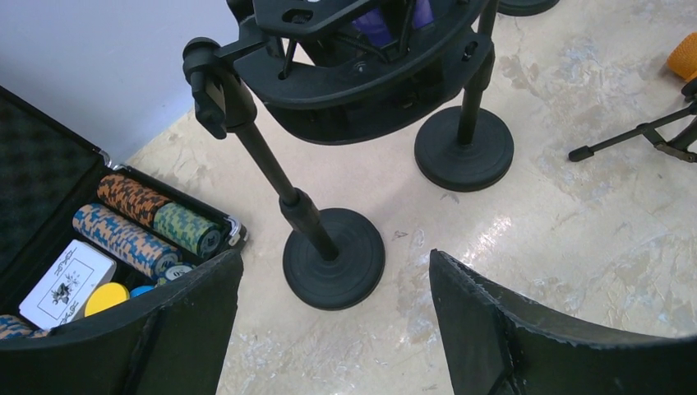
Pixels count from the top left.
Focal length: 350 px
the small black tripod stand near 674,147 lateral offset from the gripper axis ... right: 12.9 inches
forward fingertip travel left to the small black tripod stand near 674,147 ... 7.4 inches
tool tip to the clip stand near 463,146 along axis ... 8.9 inches
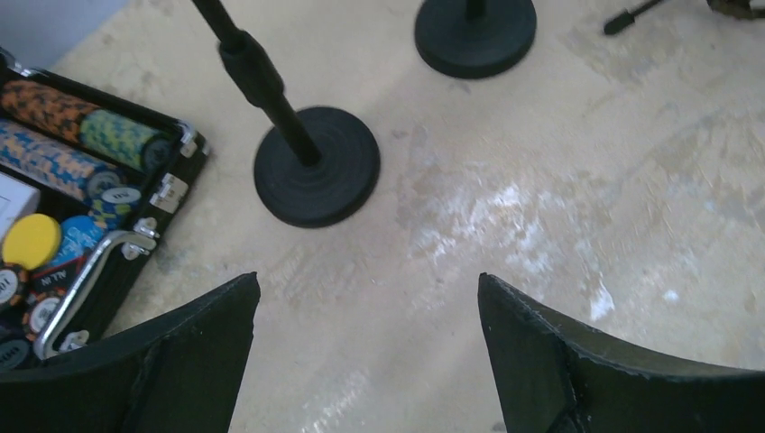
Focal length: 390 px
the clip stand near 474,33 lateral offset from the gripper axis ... right: 3.3 inches
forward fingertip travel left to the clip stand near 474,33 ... 10.5 inches
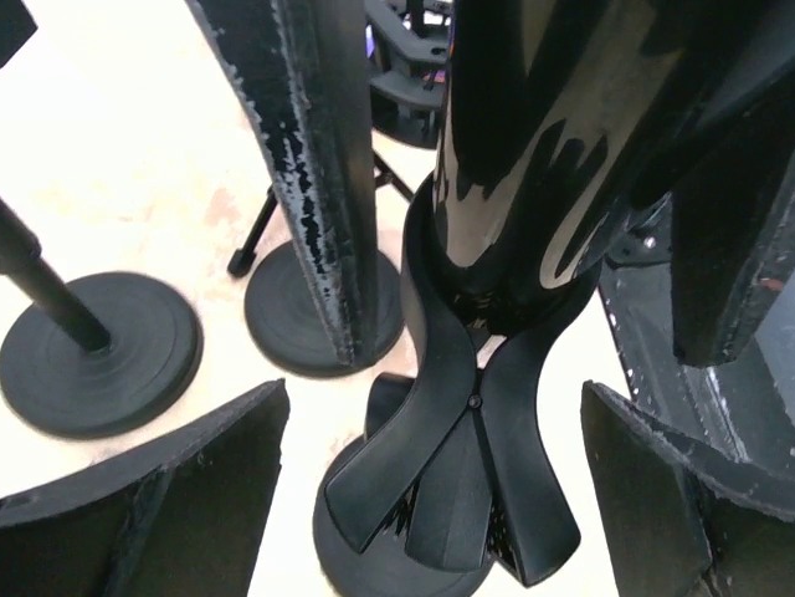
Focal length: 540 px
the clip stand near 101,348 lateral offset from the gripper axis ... left: 8.3 inches
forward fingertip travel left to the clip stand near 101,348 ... 4.4 inches
